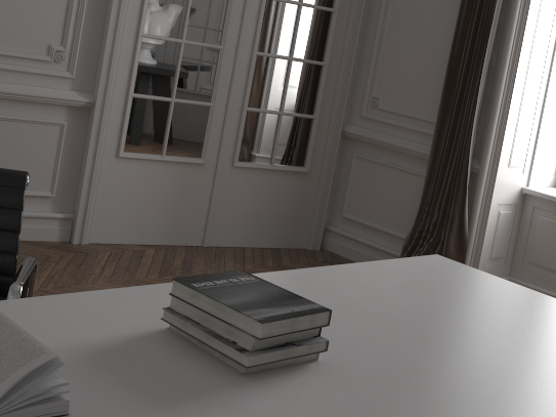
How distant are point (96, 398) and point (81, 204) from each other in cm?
360

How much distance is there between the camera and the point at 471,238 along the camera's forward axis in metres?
5.03

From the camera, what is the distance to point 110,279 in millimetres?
4607

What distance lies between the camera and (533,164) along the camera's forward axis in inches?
204

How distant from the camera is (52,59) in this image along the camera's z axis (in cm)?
479

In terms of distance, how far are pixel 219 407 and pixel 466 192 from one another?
12.0 feet

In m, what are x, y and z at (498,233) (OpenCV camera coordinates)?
(1.25, 0.14, 5.11)

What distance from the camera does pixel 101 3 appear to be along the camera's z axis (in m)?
4.84

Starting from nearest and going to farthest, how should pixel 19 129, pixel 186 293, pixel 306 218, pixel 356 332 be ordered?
1. pixel 186 293
2. pixel 356 332
3. pixel 19 129
4. pixel 306 218

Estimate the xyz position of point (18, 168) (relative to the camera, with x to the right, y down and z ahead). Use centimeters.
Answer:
(-135, -22, 488)

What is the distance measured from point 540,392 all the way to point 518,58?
3.32 m

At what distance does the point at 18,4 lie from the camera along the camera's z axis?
4.66 m

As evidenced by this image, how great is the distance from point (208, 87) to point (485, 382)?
3.61 meters

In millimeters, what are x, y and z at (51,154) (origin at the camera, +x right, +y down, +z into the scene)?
(-1197, -295, 4934)

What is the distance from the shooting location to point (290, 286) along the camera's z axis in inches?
89.5

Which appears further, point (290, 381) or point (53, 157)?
point (53, 157)

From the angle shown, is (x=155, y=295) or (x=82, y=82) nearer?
(x=155, y=295)

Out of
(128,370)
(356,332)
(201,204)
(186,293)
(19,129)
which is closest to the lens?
(128,370)

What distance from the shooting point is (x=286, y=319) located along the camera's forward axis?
66.8 inches

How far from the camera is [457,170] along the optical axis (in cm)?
498

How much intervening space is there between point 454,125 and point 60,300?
3.50 m

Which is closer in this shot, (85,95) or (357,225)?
(85,95)

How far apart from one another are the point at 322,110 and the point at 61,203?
1630 millimetres
